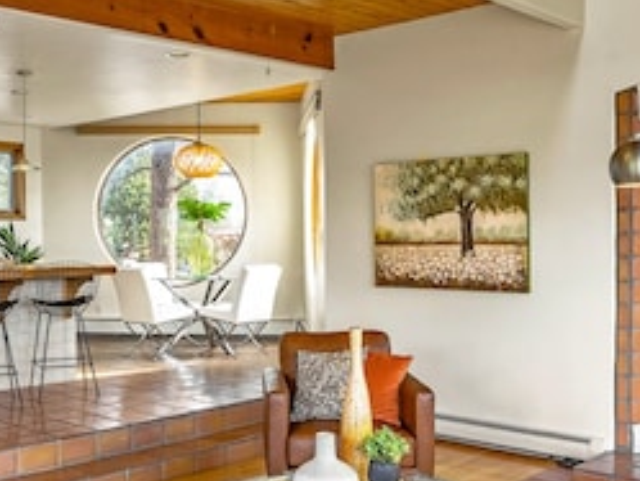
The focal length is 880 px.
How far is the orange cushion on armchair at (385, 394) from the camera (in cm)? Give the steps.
Opposite edges: (389, 352), (378, 424)
Actual size ≈ 36.3 cm
Size in pixels = √((389 - 378)² + (424 - 352)²) = 73 px
Distance = focal length · actual size / size in pixels = 880 · 36.3 / 73 = 437.6 cm
